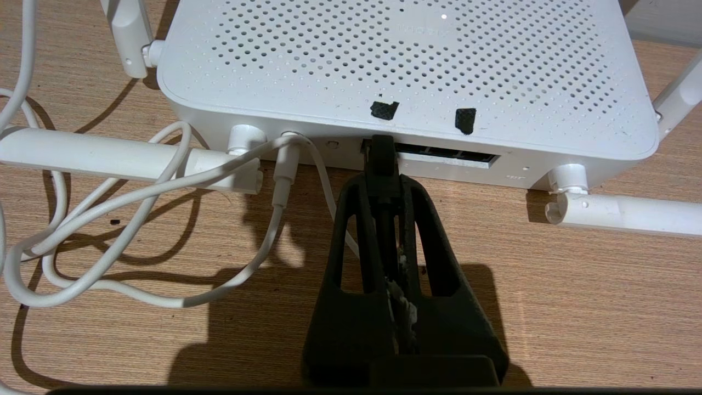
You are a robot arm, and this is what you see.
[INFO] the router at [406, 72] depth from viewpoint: 137 millimetres
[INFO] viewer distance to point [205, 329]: 128 millimetres
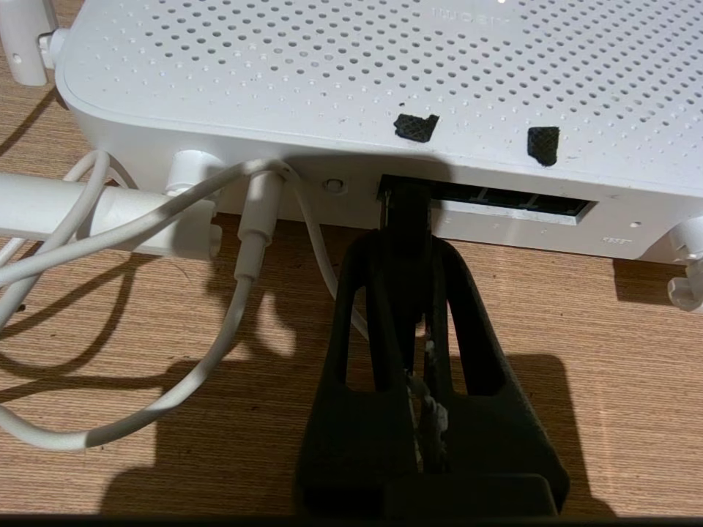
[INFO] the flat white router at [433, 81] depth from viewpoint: 108 millimetres
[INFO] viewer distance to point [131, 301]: 132 millimetres
